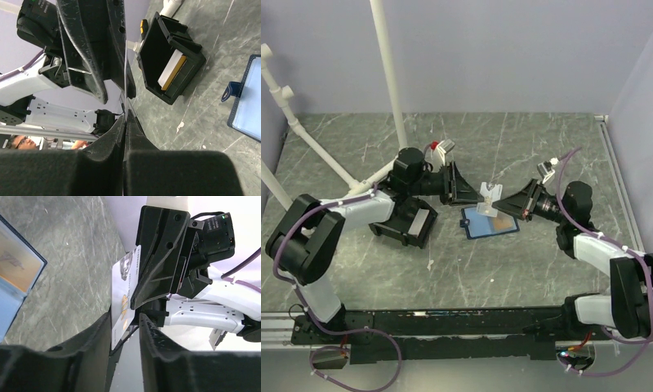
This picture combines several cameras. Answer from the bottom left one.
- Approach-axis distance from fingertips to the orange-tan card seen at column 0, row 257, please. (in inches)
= 3.6
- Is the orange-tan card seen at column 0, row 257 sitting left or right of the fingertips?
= left
